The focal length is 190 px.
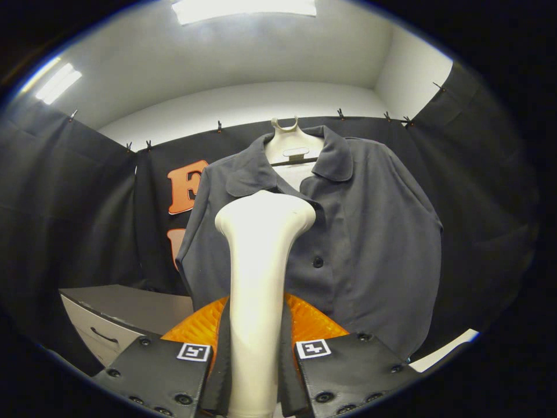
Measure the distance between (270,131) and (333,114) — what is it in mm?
491

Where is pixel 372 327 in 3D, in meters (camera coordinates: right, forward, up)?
(0.159, 0.215, -0.208)

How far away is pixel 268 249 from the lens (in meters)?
0.129

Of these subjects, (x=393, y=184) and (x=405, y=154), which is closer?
(x=393, y=184)

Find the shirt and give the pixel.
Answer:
[365, 232]

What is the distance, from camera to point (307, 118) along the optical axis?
1.077 metres

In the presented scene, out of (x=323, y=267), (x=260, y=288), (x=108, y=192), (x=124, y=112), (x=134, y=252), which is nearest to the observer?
(x=260, y=288)

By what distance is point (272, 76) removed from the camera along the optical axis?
1.717 meters

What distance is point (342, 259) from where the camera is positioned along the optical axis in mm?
259

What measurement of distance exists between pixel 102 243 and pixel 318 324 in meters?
1.083

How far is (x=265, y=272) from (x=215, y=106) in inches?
84.74

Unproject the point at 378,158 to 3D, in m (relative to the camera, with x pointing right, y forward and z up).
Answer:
(0.195, 0.322, 0.111)

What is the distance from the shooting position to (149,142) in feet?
3.577

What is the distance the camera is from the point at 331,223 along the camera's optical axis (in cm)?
27.9

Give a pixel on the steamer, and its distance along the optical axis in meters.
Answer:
(261,278), 0.115 meters

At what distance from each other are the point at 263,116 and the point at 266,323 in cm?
189.1

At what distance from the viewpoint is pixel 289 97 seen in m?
1.715

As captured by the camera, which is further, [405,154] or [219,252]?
[405,154]

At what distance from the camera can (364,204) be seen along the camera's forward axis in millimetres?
290
